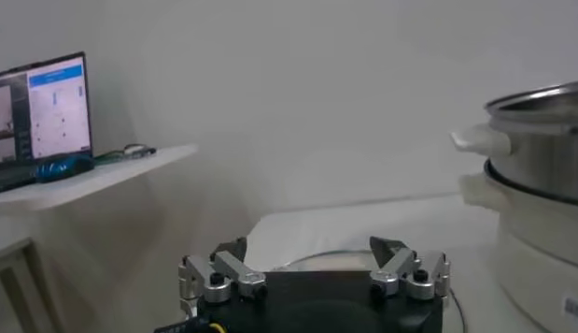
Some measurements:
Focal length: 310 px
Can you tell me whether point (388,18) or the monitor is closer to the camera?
point (388,18)

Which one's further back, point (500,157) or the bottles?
Can't see any bottles.

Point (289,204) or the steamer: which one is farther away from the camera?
point (289,204)

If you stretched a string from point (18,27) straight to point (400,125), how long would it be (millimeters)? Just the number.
1017

